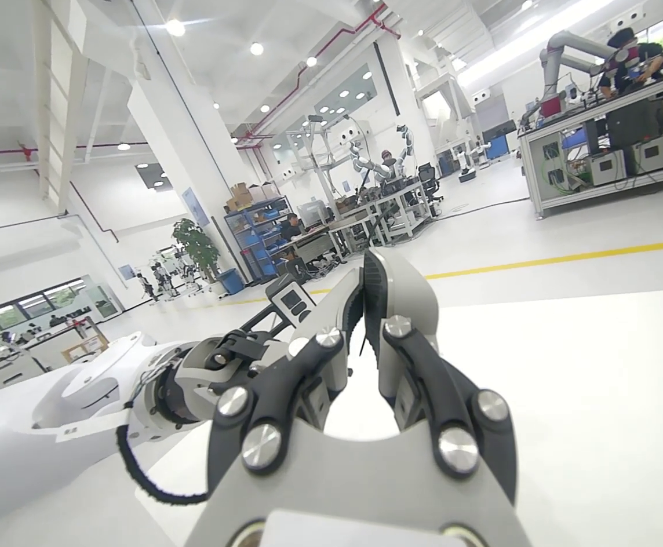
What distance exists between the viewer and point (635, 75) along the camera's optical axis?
1977 millimetres

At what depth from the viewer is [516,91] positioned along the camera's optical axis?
15.146 feet

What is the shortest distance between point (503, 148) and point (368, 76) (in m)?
3.555

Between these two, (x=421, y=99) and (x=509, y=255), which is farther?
(x=421, y=99)

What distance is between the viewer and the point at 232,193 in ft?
14.018

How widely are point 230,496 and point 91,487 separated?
8.588 ft

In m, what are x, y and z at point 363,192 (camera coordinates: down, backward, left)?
(-1.296, -4.051, -0.541)

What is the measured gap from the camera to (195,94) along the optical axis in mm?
4027

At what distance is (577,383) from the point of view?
32.7 cm

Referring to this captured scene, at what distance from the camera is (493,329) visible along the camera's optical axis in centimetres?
49.2

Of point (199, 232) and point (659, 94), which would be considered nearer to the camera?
point (659, 94)

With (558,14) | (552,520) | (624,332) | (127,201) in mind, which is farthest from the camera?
(127,201)

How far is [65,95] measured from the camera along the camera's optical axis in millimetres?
4357

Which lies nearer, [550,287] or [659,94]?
[550,287]

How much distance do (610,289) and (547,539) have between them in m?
1.754

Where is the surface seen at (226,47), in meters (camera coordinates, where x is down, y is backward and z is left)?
(-3.875, -4.554, 1.759)

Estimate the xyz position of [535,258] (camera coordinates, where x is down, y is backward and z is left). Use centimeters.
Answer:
(-12.0, -190.0, -166.9)

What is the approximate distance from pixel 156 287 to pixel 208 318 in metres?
2.992

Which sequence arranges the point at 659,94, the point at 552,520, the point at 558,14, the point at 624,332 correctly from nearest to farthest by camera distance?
the point at 552,520, the point at 624,332, the point at 659,94, the point at 558,14

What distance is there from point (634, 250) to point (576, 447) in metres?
2.145

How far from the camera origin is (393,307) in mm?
100

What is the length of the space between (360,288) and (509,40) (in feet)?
25.171

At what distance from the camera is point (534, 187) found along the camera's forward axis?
96.40 inches
